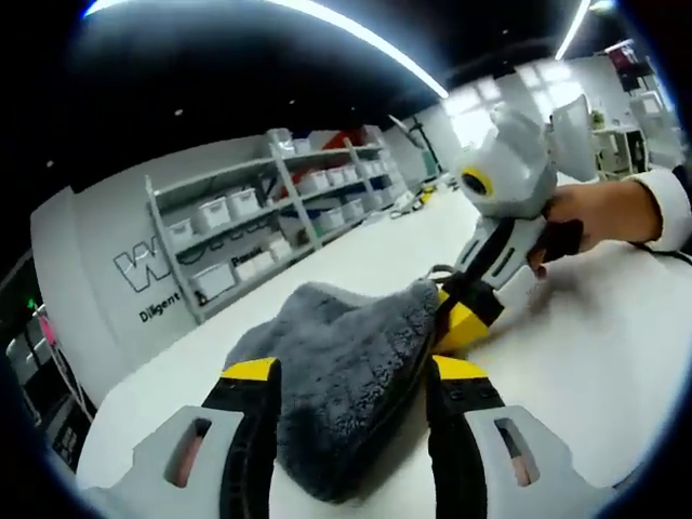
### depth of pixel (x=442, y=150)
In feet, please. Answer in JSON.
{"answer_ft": 17.2}

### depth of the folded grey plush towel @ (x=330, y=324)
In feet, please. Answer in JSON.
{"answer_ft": 0.6}

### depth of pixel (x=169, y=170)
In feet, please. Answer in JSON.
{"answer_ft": 6.5}

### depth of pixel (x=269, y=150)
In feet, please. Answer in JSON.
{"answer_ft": 8.5}

